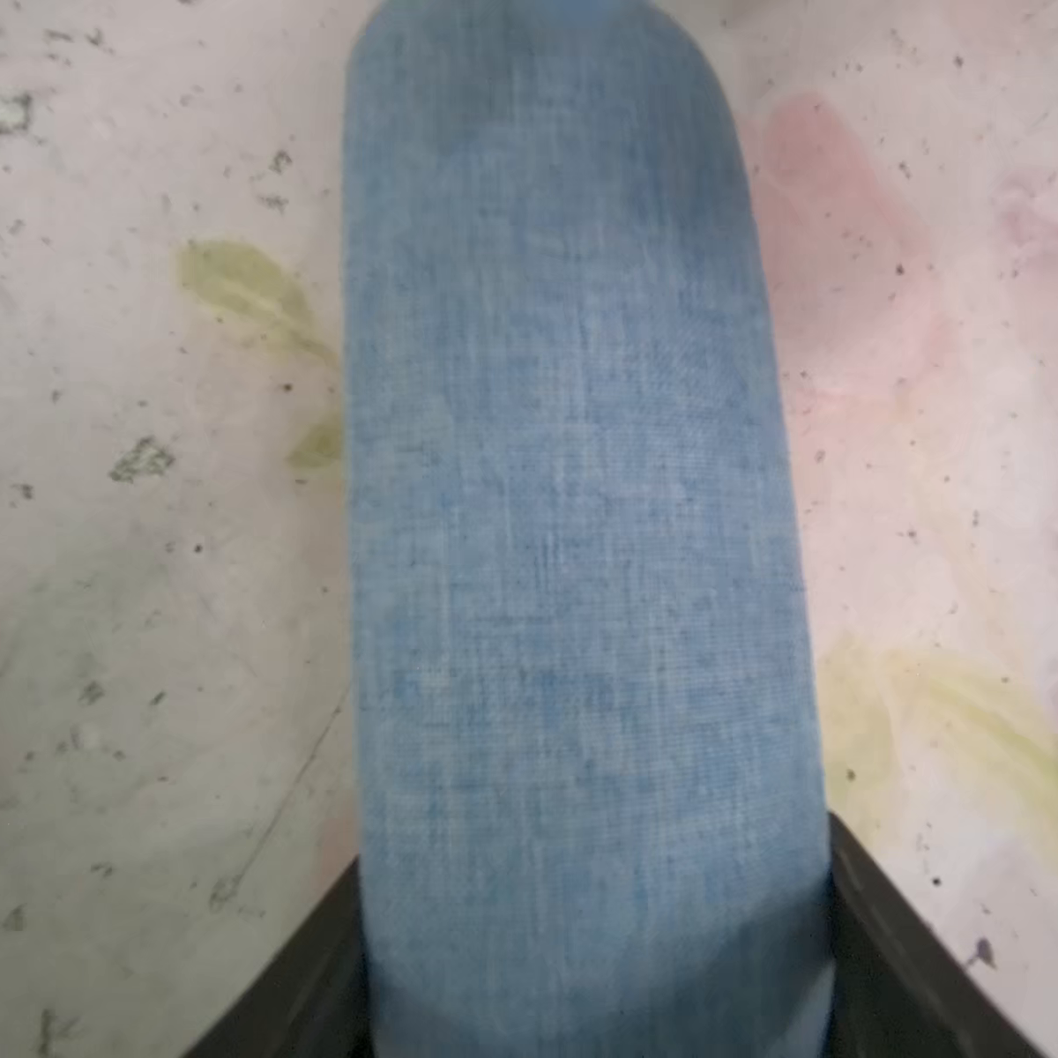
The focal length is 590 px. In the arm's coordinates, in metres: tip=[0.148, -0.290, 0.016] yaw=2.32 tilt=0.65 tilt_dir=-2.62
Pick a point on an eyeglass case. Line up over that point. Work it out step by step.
Eyeglass case: pixel (569, 549)
Spot straight below the gripper: (602, 834)
Gap right in the image ≈ -0.010 m
Gap up in the image ≈ 0.042 m
Image right, in the arm's axes = (cos(yaw), sin(yaw)) = (cos(2.32), sin(2.32)) = (-0.681, 0.732)
Image up, in the arm's axes = (-sin(yaw), cos(yaw)) = (-0.732, -0.681)
Move = gap right × image right + gap up × image up = -0.010 × (-0.681, 0.732) + 0.042 × (-0.732, -0.681) = (-0.024, -0.036) m
Goal = tip + move = (0.148, -0.290) + (-0.024, -0.036) = (0.124, -0.326) m
Length of the move = √((-0.024)² + (-0.036)²) = 0.043 m
Lined up before the move (within 0.02 m)? 0.043 ≥ 0.02, so no
